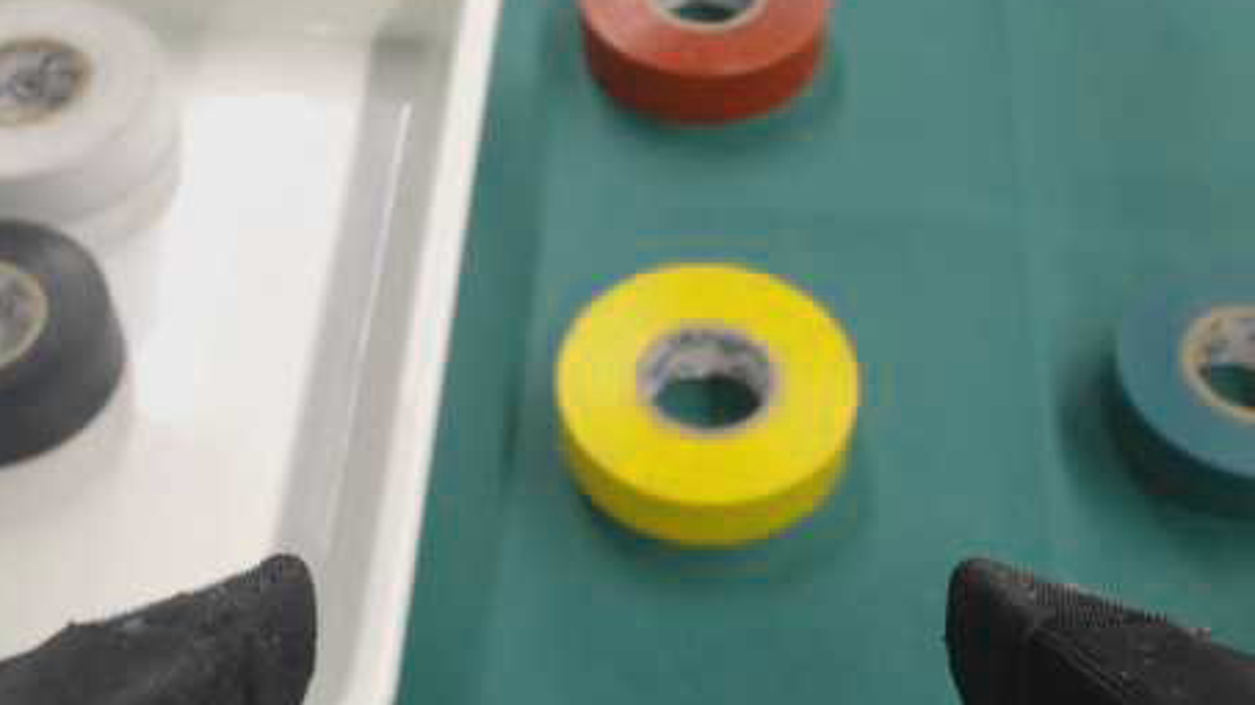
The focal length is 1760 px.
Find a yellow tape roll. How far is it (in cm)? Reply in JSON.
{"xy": [695, 485], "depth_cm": 41.9}
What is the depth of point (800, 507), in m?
0.430
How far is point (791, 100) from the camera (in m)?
0.519
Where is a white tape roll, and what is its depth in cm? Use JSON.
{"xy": [31, 109], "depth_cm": 48.6}
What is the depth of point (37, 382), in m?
0.431
